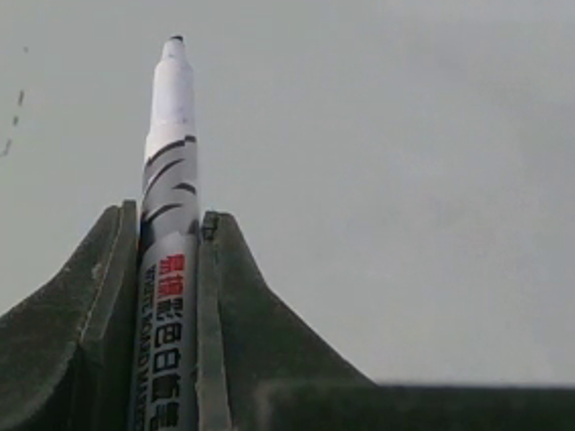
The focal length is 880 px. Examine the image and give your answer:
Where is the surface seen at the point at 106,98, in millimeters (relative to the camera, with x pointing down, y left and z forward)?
(-36, 55, 263)

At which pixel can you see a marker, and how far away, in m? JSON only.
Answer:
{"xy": [167, 222], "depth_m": 0.138}

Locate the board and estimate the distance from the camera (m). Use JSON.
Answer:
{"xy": [547, 41], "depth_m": 0.258}

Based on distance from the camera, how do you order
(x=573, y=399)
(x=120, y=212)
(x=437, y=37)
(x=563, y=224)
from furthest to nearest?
(x=563, y=224)
(x=437, y=37)
(x=120, y=212)
(x=573, y=399)

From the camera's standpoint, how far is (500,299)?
11.43 inches

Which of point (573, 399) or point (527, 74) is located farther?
point (527, 74)

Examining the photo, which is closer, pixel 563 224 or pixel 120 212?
pixel 120 212

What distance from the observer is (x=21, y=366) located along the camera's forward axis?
81 mm

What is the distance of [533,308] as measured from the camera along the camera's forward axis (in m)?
0.291

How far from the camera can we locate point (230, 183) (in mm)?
277

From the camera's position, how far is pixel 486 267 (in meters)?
0.286

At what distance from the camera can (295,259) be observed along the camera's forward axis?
11.33 inches

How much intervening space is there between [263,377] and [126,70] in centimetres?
19.3

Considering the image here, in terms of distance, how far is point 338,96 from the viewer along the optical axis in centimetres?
26.5

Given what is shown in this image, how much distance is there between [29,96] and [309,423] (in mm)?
243

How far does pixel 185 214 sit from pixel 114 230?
0.051 feet

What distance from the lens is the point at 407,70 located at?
262 mm

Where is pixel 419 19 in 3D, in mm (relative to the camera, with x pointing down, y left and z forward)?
(-57, -38, 257)

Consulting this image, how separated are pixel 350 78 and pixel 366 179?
3.3cm
